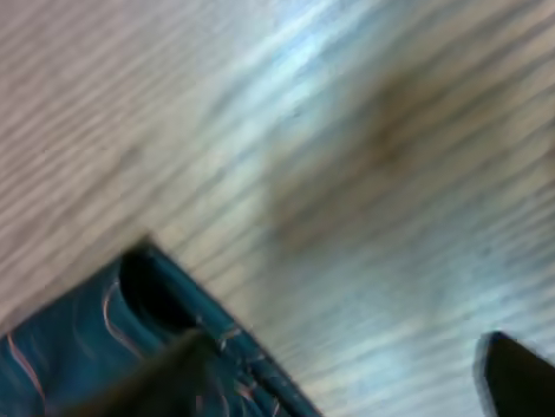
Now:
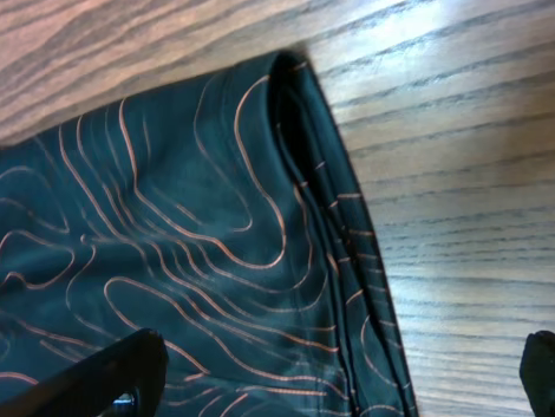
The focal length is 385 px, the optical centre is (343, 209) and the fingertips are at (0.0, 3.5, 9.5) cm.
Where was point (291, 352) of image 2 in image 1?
out of view
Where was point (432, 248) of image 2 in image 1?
[320, 343]
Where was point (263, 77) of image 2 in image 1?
[115, 282]
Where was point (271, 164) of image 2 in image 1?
[145, 339]
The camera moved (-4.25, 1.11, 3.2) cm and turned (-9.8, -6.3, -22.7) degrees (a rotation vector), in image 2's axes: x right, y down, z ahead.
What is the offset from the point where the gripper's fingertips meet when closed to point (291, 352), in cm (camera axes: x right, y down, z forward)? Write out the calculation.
Same point in image 1: out of view, so can't triangulate
Depth: about 18.4 cm
Right of the camera = (x - centre x) * depth / focal length = (291 - 343) * 18.4 / 385 = -2.5 cm
Down from the camera = (y - centre y) * depth / focal length = (352 - 209) * 18.4 / 385 = 6.8 cm
Offset = (right, down, depth) - fingertips = (-2.5, 6.8, 18.4) - (0.0, 3.5, 9.5) = (-2.5, 3.3, 8.9) cm
Between the fingers? no
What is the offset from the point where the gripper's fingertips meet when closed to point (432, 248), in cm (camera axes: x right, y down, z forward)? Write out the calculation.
Same point in image 1: (320, 343)
Lens distortion: small
With the camera's turn undone = (320, 343) rotated by (9.8, 6.3, 22.7) degrees = (326, 264)
Parallax in x = 326 - 432 = -106 px
Pixels from centre = 326 - 343 = -17 px
Depth = (focal length * move right - pixels from centre * move ahead) / parallax = (385 * (-4.25) - (-17) * 3.2) / (-106) = (-1636.25 - (-54.4)) / (-106) = -1581.85 / (-106) = 14.9 cm
Right of the camera = (x - centre x) * depth / focal length = (432 - 343) * 14.9 / 385 = 3.4 cm
Down from the camera = (y - centre y) * depth / focal length = (248 - 209) * 14.9 / 385 = 1.5 cm
Offset = (right, down, depth) - fingertips = (3.4, 1.5, 14.9) - (0.0, 3.5, 9.5) = (3.4, -2.0, 5.4) cm
Between the fingers? no
